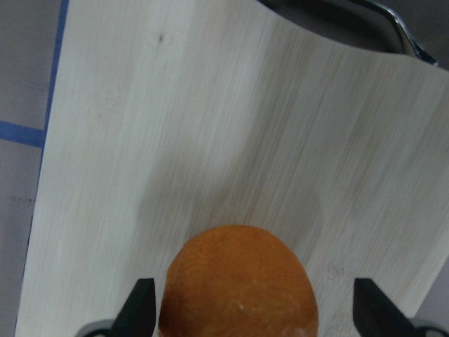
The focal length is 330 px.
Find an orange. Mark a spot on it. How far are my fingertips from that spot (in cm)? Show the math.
Where the fingertips would meet: pixel (251, 286), depth: about 16.0 cm
Orange: pixel (236, 282), depth: about 12.6 cm
Forward = object depth - fingertip depth = 12.6 - 16.0 = -3.4 cm
Right of the fingertips: about -0.9 cm
Down from the fingertips: about -1.4 cm
Distance = sqrt(forward^2 + right^2 + down^2) = sqrt((-3.4)^2 + (-0.9)^2 + (-1.4)^2) = 3.8 cm
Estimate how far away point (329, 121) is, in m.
0.170
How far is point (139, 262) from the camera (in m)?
0.187
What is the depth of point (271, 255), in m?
0.142
